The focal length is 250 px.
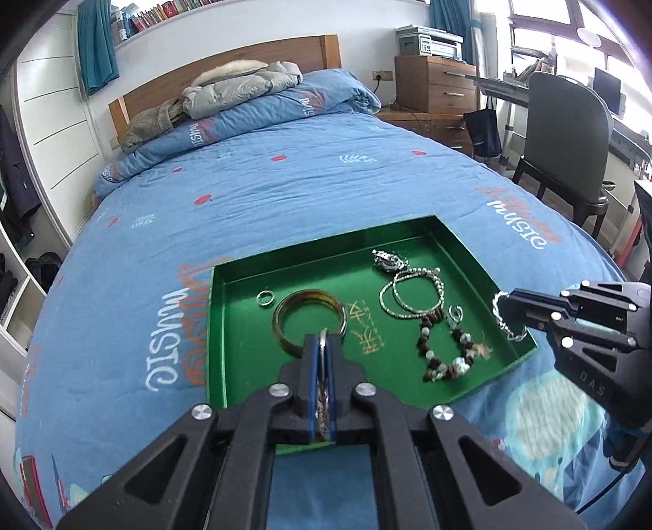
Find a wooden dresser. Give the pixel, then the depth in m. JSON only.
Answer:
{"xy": [436, 81], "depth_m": 1.148}

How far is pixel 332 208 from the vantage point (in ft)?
1.36

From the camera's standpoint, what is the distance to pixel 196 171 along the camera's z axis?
70.5 cm

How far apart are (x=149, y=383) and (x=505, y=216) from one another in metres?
0.59

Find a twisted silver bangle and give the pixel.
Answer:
[505,322]

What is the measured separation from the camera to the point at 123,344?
256 mm

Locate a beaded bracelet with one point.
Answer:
(444, 358)

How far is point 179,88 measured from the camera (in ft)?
3.42

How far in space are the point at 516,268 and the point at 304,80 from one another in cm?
132.3

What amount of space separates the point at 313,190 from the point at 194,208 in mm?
269

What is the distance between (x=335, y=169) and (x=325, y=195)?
0.443 feet

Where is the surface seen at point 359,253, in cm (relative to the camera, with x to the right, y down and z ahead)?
(4.7, -2.7, 31.8)

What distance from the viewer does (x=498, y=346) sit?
0.671 ft

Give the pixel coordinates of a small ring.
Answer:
[265, 298]

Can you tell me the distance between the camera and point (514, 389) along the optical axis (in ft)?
0.56

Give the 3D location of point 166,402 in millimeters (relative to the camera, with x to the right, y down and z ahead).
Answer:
(-165, 135, 201)

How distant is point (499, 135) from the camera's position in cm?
121.0

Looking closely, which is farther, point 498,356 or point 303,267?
point 303,267

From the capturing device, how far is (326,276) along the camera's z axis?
298mm

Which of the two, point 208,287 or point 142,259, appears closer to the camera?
point 208,287

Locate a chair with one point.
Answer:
(566, 138)

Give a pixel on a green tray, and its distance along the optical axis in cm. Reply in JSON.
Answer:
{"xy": [228, 326], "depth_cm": 26.3}

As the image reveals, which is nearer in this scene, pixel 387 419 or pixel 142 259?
pixel 387 419
